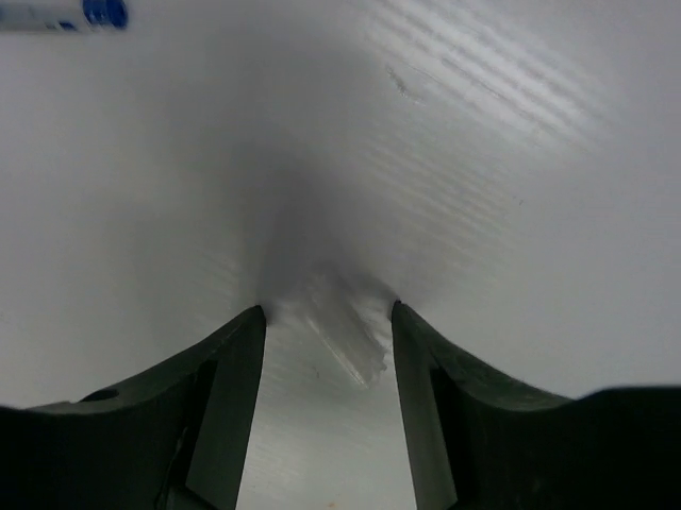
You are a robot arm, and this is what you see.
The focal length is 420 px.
Prompt: how far r the fingers from the blue pen
In millimeters, please. Roughly is fine.
Response: 110mm

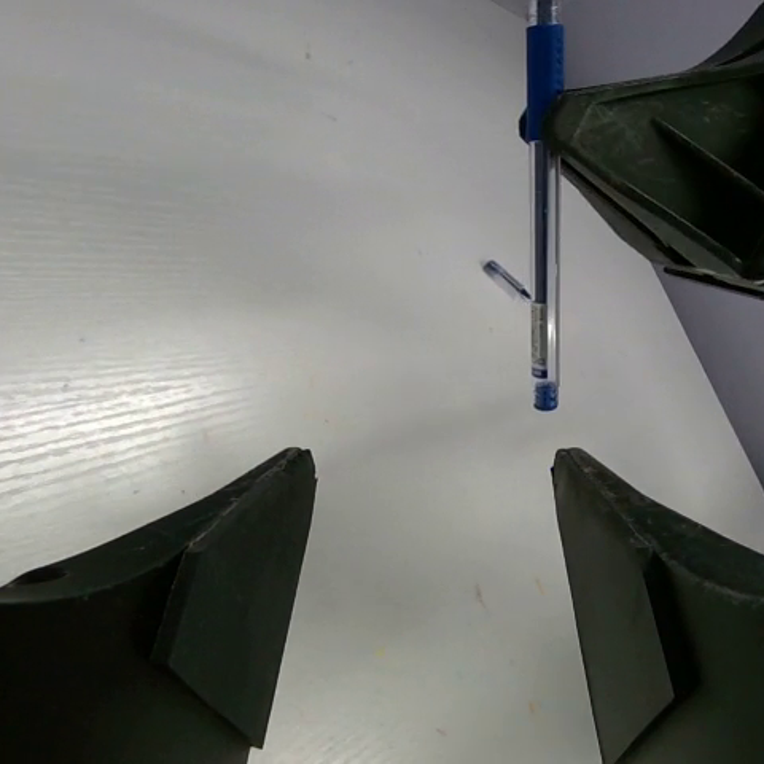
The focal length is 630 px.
Prompt: how far r the fingers from the blue pen located at [545, 35]
In millimeters, please. Roughly is fine.
Response: 113mm

